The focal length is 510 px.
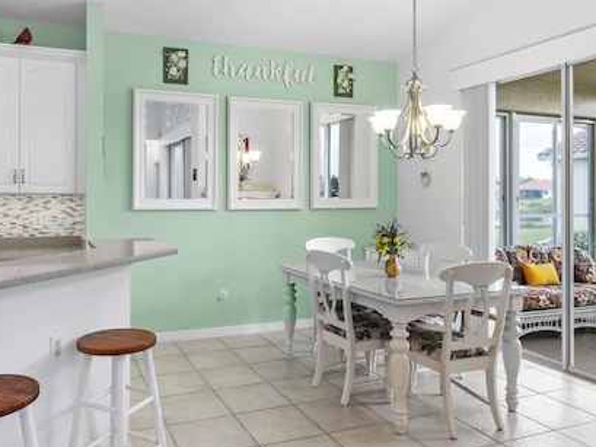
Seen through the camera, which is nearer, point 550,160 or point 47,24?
point 47,24

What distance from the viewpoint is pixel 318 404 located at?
332 centimetres

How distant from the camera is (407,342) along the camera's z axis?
2996 mm

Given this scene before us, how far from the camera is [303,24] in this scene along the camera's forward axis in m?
4.51

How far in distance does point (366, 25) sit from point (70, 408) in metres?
3.99

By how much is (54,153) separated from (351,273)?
2337 millimetres

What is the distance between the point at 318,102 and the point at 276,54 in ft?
2.06

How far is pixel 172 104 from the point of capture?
14.6 ft

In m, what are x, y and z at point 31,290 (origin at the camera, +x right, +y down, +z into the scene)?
(-1.02, 0.26, 1.87)

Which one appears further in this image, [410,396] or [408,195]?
[408,195]

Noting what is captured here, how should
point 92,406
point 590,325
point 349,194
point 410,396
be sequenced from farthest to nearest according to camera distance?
1. point 349,194
2. point 590,325
3. point 410,396
4. point 92,406

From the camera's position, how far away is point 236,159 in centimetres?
473

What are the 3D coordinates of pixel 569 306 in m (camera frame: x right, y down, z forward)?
(2.00, 0.61, 4.15)

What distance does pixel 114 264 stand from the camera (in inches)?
81.5

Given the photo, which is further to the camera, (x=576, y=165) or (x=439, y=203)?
(x=439, y=203)

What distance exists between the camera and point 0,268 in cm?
179

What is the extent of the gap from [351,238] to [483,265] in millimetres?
2571

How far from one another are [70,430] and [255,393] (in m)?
1.51

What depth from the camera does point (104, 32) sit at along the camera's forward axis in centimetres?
410

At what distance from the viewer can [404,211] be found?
5515mm

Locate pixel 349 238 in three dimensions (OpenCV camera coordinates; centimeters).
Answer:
(50, 14, 536)

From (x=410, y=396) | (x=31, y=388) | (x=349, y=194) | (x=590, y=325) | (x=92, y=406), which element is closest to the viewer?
(x=31, y=388)

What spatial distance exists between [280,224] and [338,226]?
0.65 m
